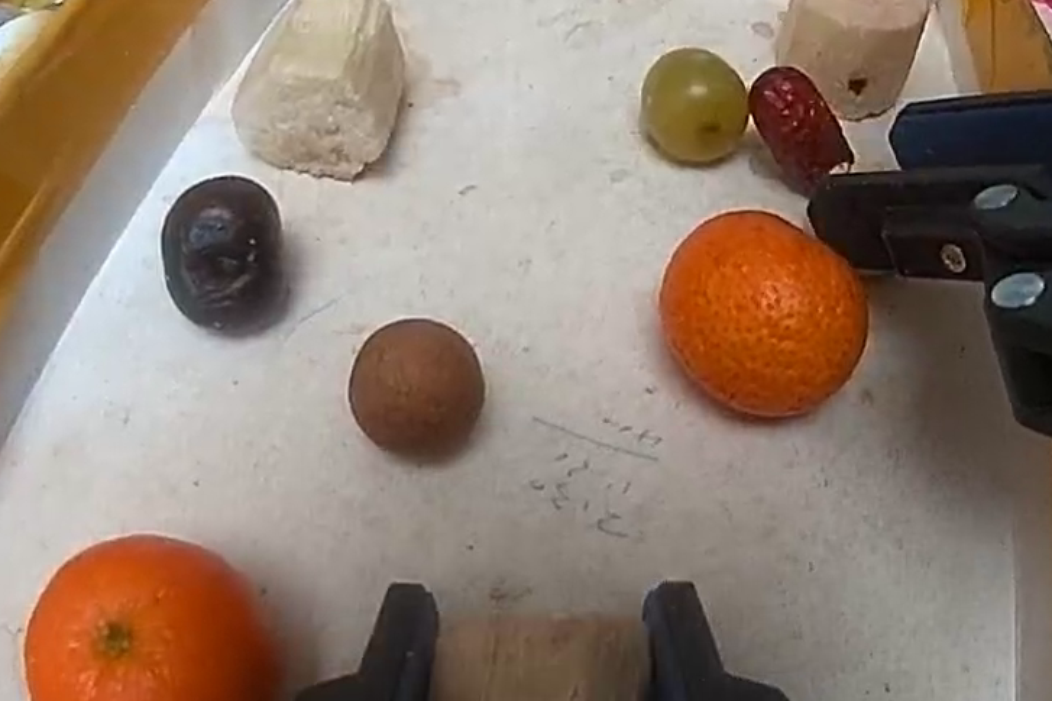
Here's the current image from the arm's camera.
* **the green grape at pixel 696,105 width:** 0.9 inches
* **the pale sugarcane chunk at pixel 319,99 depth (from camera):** 6.2 inches
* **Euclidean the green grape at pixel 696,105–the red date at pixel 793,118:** 0.8 inches
